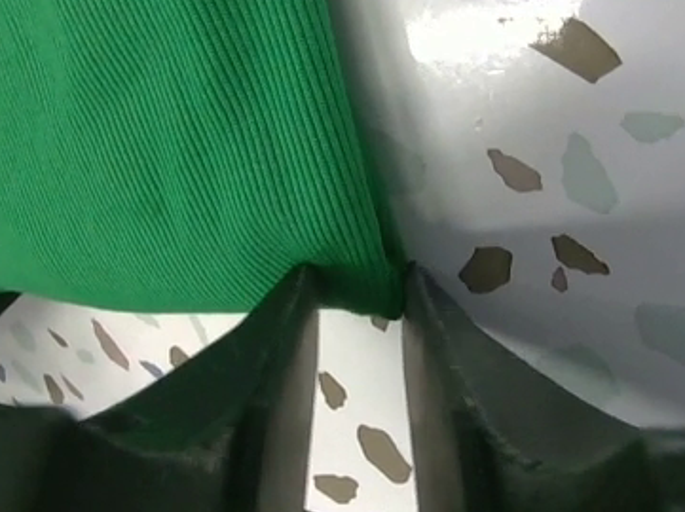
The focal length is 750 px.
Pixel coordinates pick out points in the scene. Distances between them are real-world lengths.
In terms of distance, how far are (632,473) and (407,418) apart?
0.140m

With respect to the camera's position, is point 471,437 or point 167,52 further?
point 167,52

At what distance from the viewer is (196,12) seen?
0.126m

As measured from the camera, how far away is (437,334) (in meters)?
0.106

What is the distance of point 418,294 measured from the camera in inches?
5.03

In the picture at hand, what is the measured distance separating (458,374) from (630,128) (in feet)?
0.152

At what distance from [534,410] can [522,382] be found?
0.010m

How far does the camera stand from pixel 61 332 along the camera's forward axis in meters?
0.277

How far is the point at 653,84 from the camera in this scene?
0.331 feet

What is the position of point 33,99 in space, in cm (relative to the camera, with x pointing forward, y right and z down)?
(16.6, -6.9, -3.5)

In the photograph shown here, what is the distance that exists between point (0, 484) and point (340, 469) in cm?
18.5

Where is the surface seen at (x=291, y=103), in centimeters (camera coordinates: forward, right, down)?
(13.0, -0.9, -2.7)

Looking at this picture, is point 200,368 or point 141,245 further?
point 141,245

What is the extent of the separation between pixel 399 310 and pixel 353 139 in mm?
38

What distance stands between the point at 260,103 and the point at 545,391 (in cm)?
7.4

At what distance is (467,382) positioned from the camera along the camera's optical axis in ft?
0.290

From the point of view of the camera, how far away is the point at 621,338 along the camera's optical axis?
0.129 meters

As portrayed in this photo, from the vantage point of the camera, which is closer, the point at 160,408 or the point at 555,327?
the point at 160,408

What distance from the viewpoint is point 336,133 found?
0.426 ft

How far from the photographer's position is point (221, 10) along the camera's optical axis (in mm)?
125

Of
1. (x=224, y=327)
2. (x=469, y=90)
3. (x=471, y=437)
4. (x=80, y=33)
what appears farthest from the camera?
(x=224, y=327)

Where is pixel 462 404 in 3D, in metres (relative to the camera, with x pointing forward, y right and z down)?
(0.081, 0.013, 0.016)

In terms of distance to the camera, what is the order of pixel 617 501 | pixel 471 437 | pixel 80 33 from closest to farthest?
pixel 617 501 → pixel 471 437 → pixel 80 33
